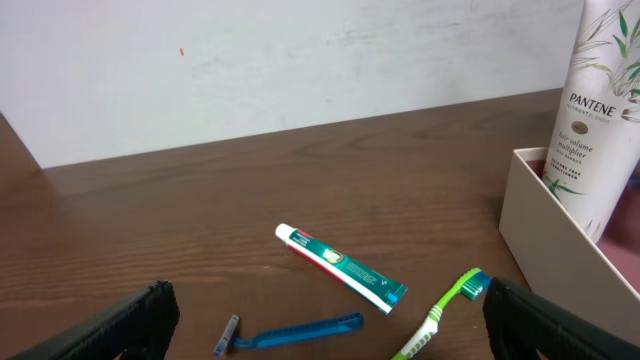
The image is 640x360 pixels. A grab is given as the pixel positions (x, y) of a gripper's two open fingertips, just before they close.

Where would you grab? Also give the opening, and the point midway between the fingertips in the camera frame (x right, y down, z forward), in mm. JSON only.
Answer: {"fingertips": [[315, 283], [343, 251]], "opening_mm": 45, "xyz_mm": [7, 83, 313]}

